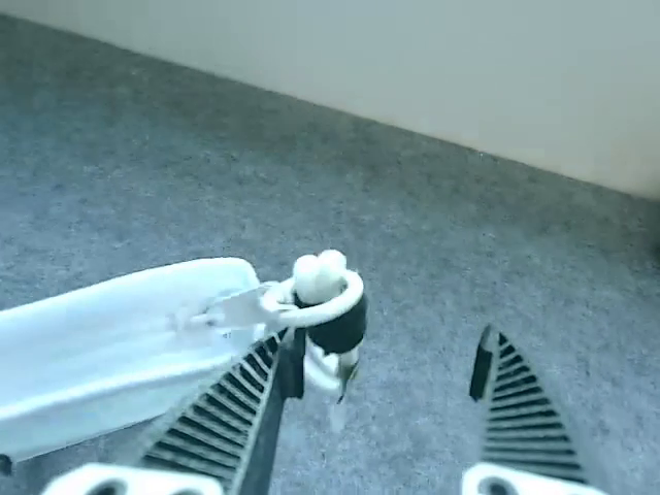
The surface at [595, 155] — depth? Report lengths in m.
Roughly 0.474m
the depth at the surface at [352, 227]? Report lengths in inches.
Roughly 16.5in
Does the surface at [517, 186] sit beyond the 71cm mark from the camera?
Nope
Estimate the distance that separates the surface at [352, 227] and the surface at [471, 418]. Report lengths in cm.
Roughly 18.5cm
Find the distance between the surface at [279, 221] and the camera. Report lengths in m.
Roughly 0.409m
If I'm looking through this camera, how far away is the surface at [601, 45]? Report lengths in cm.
Roughly 39.3cm
